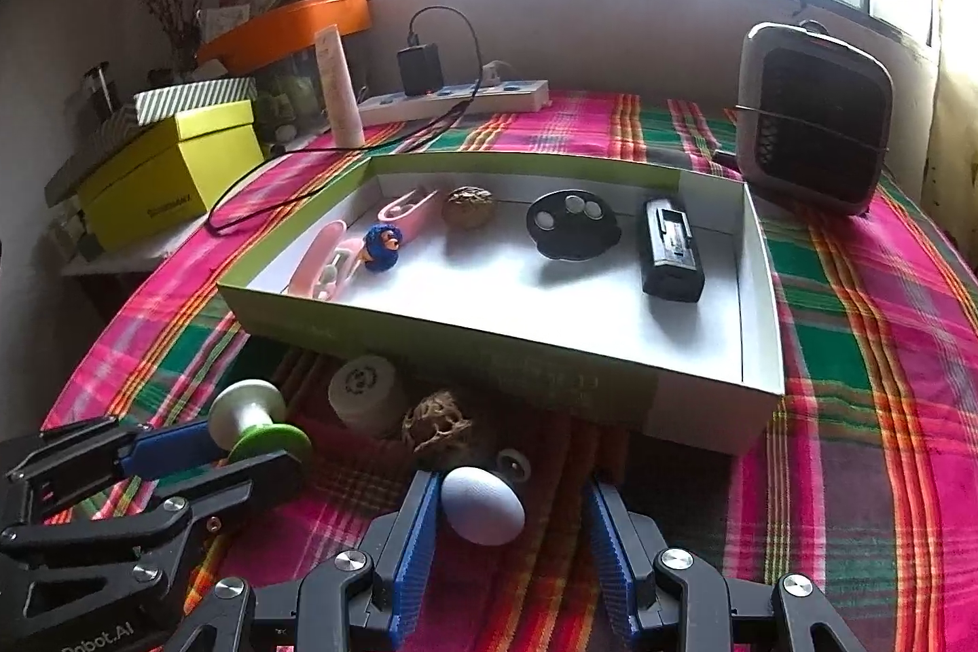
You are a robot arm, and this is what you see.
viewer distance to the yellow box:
30 centimetres
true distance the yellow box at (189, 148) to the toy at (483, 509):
48 centimetres
